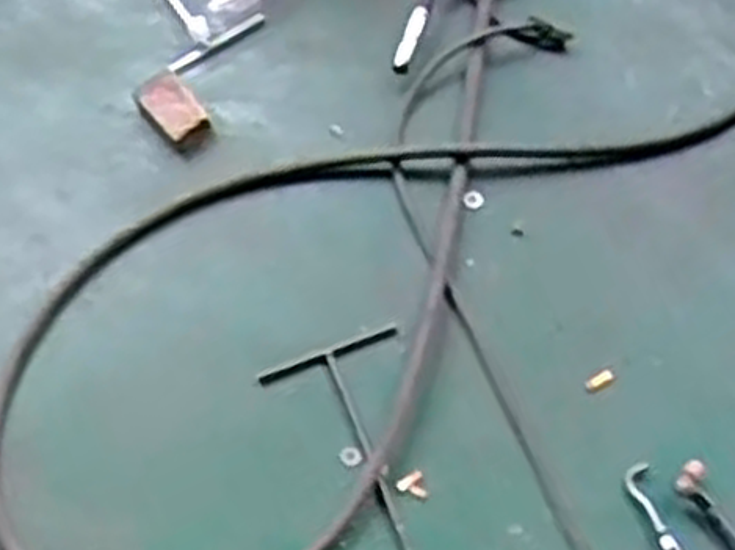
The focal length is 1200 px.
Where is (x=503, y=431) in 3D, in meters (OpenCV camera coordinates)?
(0.168, 0.193, 1.473)

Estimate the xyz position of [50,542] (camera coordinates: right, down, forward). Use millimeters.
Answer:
(-386, 326, 1429)

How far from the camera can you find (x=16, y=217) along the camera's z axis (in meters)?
1.706

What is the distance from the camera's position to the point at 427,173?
1.686 m

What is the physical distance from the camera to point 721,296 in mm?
1525

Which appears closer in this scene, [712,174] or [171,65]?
[712,174]

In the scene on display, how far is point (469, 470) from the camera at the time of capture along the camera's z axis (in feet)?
4.761

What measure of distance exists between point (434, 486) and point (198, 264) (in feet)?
1.502

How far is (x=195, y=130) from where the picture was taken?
68.20 inches

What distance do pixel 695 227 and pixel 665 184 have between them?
0.270 ft

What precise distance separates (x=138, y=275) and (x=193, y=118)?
0.247 metres

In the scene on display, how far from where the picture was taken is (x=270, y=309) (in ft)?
5.221

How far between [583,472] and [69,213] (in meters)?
0.800

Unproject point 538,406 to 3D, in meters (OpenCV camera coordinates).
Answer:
(0.211, 0.163, 1.481)

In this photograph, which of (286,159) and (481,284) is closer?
(481,284)

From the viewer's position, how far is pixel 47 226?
5.542 ft

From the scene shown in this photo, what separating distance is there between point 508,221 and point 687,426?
0.358m

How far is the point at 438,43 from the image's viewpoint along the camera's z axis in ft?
5.897

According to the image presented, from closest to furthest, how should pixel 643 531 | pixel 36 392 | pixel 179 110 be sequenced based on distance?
pixel 643 531, pixel 36 392, pixel 179 110

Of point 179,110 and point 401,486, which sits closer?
point 401,486

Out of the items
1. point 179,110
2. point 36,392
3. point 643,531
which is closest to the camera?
point 643,531

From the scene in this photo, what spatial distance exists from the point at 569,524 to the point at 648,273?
1.144 ft

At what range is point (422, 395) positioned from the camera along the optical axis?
1.508 meters
